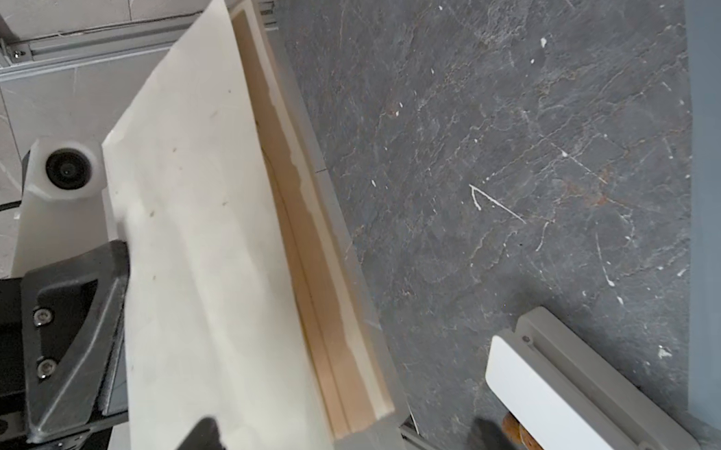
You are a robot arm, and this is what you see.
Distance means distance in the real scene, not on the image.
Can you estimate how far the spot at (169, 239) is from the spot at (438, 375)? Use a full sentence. Going straight from the spot at (438, 375) to the spot at (169, 239) covers 54.0 cm.
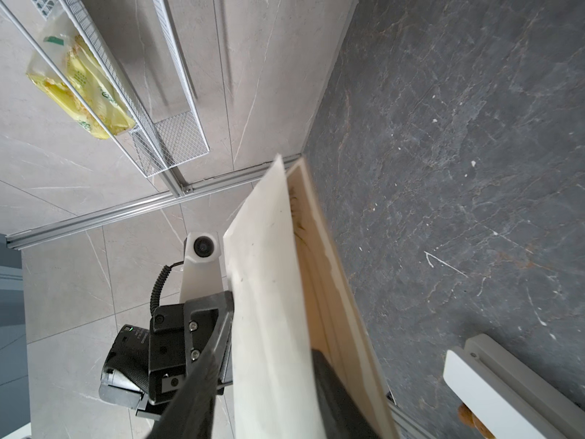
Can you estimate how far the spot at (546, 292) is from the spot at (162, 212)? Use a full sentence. Going straight from the spot at (162, 212) to the spot at (546, 292) covers 83.8 cm.
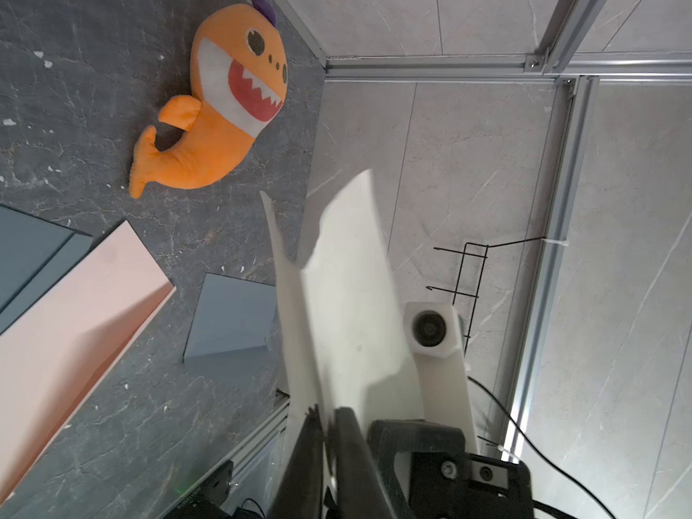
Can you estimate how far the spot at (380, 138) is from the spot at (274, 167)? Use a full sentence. Going straight from the spot at (274, 167) to the spot at (380, 138) covers 27.7 cm.
